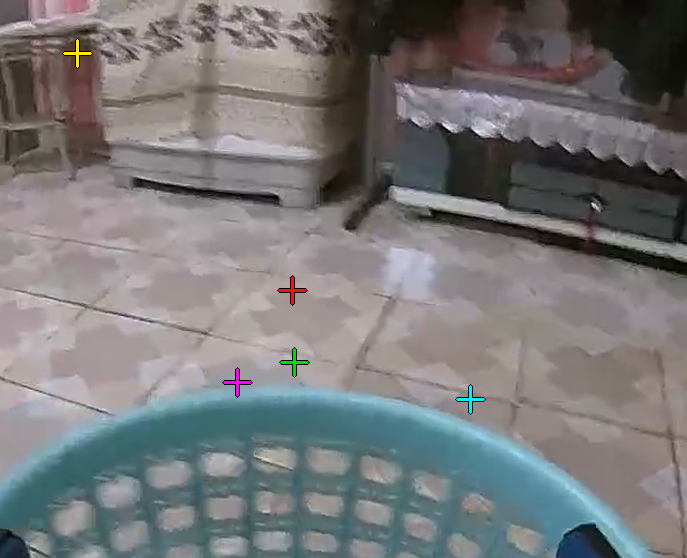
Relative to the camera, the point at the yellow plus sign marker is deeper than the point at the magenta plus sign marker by 1.09 m.
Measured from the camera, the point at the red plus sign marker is 1.50 m away.
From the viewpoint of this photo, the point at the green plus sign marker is 1.23 m away.
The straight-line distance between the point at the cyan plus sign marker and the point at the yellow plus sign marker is 1.96 m.
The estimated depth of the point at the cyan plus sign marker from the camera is 1.15 m.
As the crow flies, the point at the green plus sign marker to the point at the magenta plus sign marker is 0.12 m.
